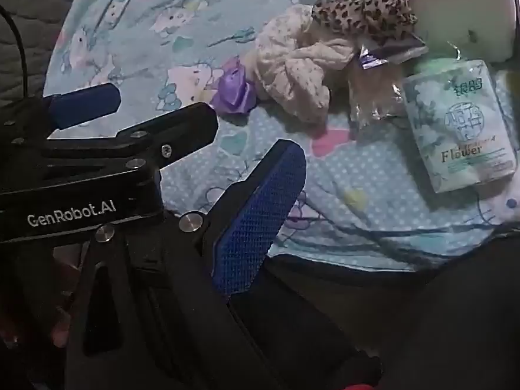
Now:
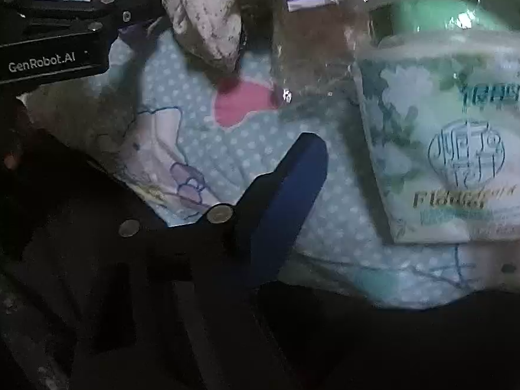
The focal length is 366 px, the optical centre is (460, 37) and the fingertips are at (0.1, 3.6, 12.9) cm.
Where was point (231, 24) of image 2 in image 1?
[324, 89]
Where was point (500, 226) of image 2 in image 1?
[494, 164]
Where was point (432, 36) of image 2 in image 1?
[436, 68]
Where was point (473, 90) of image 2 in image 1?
[459, 87]
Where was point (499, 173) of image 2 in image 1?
[483, 128]
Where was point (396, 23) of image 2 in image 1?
[416, 69]
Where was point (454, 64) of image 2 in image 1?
[447, 75]
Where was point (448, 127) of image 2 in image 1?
[451, 108]
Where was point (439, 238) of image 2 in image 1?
[462, 183]
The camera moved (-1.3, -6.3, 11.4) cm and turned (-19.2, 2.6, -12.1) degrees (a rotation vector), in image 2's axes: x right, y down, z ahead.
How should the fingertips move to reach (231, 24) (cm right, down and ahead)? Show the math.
In image 1: (324, 89)
Lens distortion: noticeable, but triangulation still works here
Corrected for the turn = (324, 89) rotated by (19.2, -2.6, 12.1) degrees = (306, -67)
Shift in y = -67 - 24 = -91 px
Pixels from centre = -67 - 37 = -104 px
Depth = (focal length × move down - pixels from centre × move ahead) / shift = (366 × (-6.3) - (-104) × 11.4) / (-91) = (-2305.8 - (-1185.6)) / (-91) = -1120.2 / (-91) = 12.3 cm
Right of the camera ≈ -9.0 cm
Down from the camera ≈ -0.5 cm
Offset = (right, down, depth) - fingertips = (-9.0, -0.5, 12.3) - (0.1, 3.6, 12.9) = (-9.1, -4.1, -0.6) cm
If I closed now, would that point be between the fingertips? no
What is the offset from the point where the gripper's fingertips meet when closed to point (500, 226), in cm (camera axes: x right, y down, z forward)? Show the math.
In image 1: (494, 164)
Lens distortion: noticeable, but triangulation still works here
Corrected for the turn = (494, 164) rotated by (19.2, -2.6, 12.1) degrees = (463, 40)
Shift in y = 40 - 226 = -186 px
Pixels from centre = 40 - 37 = 3 px
Depth = (focal length × move down - pixels from centre × move ahead) / shift = (366 × (-6.3) - 3 × 11.4) / (-186) = (-2305.8 - 34.2) / (-186) = -2340 / (-186) = 12.6 cm
Right of the camera ≈ 1.5 cm
Down from the camera ≈ 7.2 cm
Offset = (right, down, depth) - fingertips = (1.5, 7.2, 12.6) - (0.1, 3.6, 12.9) = (1.4, 3.6, -0.3) cm
If I closed now, would that point be between the fingertips? no
